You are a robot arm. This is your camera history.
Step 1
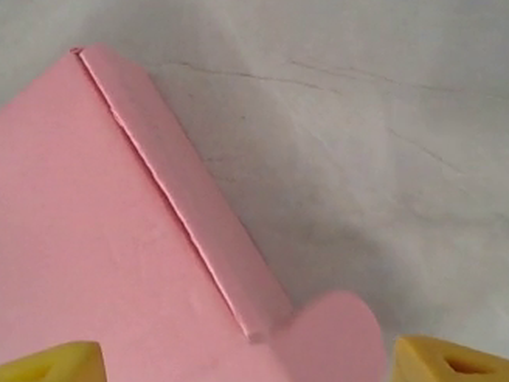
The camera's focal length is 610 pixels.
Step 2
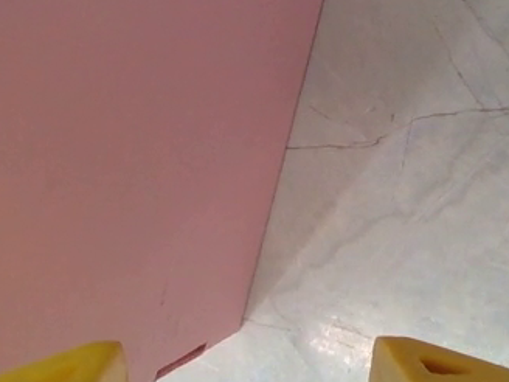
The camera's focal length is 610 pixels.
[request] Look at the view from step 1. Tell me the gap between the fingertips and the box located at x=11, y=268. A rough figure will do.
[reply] approx 5 in
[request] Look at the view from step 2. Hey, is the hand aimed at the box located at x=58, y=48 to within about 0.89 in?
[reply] no
